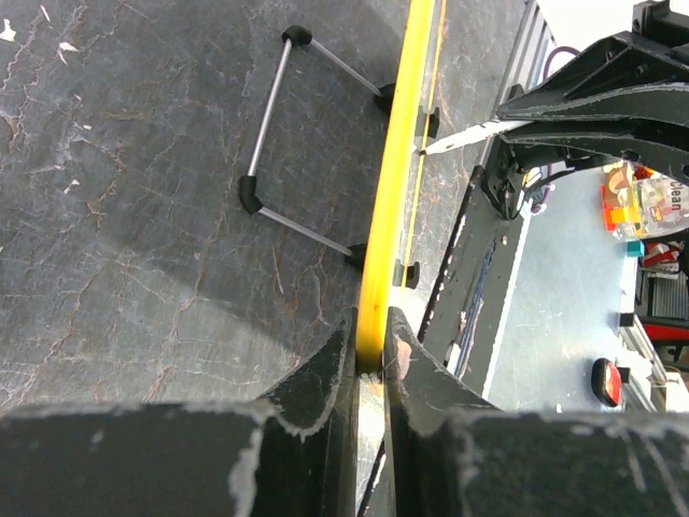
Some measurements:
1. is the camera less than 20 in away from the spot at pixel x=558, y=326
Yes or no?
No
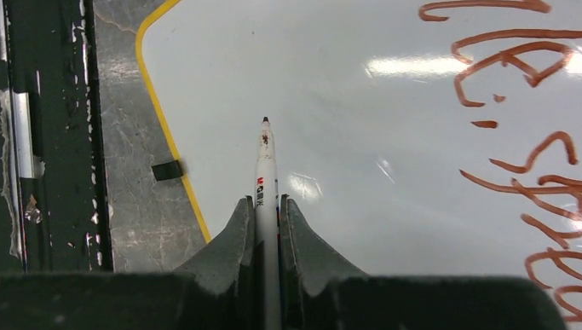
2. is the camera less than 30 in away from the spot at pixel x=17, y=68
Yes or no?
Yes
